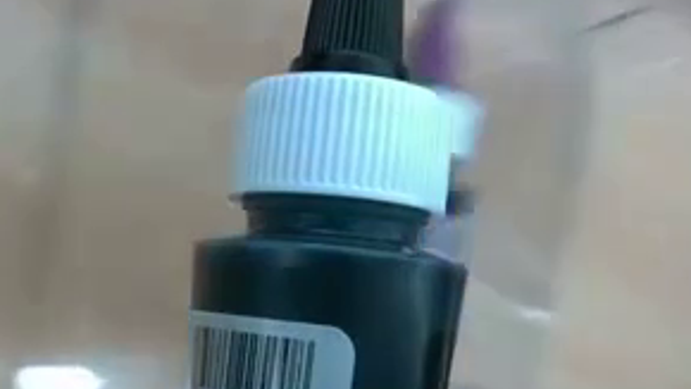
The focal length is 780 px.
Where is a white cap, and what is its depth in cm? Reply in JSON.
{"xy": [344, 134], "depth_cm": 8.4}
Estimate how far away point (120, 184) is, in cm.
21.1
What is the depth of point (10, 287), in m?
0.211
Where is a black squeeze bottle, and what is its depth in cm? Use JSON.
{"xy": [327, 304], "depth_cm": 8.2}
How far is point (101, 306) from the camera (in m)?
0.215
